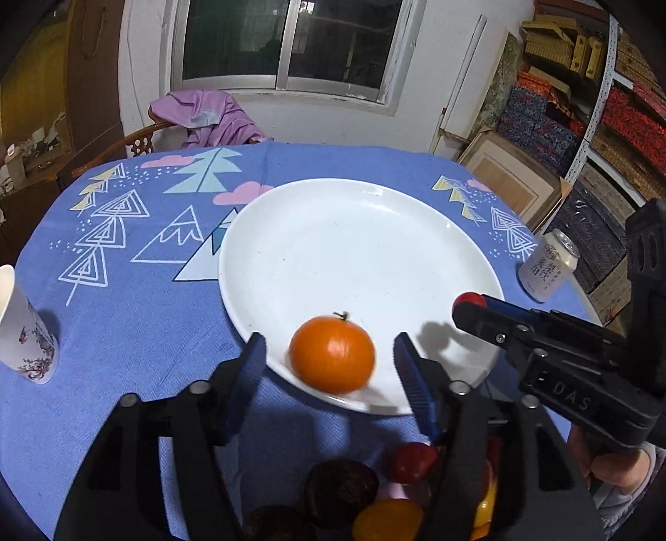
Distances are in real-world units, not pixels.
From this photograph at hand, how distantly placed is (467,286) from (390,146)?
1.27 metres

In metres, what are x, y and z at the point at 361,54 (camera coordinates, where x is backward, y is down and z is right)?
(-0.947, -1.128, 0.165)

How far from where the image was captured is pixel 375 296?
218mm

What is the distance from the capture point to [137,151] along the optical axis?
68.6 centimetres

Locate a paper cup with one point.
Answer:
[23, 328]

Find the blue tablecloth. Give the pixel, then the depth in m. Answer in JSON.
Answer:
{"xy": [125, 332], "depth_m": 0.154}

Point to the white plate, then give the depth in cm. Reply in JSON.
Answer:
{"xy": [358, 249], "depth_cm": 25.5}

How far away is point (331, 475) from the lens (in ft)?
0.35

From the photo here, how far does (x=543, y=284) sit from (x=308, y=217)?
31.4 cm

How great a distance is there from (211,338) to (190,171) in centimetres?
26.9

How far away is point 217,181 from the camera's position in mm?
304

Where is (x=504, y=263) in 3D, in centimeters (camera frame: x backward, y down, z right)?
(-31.0, -1.5, 25.6)

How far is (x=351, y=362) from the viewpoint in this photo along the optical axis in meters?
0.12

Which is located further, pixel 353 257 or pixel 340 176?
pixel 340 176

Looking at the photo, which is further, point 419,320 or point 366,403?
point 419,320

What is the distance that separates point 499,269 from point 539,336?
0.25 metres

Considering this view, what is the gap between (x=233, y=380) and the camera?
0.08 meters

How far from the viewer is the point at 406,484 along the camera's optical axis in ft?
0.36

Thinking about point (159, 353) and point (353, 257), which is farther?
point (353, 257)

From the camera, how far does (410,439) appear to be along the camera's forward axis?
0.14 metres
